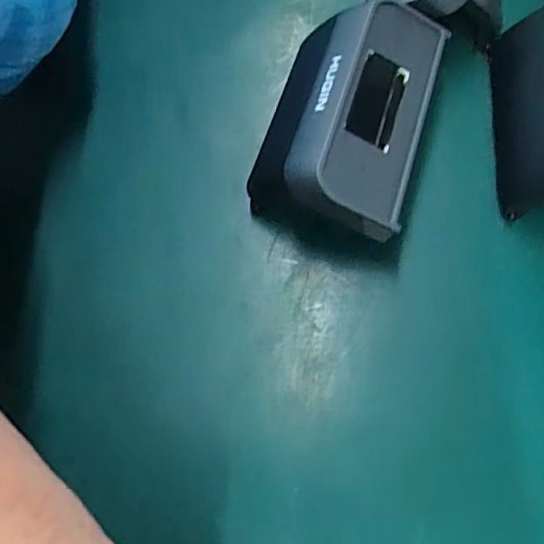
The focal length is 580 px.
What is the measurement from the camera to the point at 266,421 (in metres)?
0.161

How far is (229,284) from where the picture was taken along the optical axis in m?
0.177

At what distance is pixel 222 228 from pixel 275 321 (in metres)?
0.036

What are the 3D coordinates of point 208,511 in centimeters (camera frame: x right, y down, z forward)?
(-1.6, 6.2, 15.4)

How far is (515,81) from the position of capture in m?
0.185

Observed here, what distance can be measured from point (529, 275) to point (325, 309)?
64 millimetres

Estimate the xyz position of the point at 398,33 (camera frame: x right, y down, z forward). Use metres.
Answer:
(0.040, -0.074, 0.176)

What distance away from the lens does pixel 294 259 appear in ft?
0.586

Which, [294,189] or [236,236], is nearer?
[294,189]

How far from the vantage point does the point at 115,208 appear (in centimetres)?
19.6

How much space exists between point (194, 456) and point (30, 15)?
0.439 feet

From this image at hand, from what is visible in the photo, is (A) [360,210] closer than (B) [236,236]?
Yes

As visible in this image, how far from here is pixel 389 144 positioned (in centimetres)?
16.8

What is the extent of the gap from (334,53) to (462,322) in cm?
8.9

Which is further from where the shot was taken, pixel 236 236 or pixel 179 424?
pixel 236 236

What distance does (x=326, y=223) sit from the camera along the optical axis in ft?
0.550

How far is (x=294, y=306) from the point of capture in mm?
172

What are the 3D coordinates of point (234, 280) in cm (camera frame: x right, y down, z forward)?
(-1.1, 0.3, 17.7)

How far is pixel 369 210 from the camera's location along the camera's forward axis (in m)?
0.157
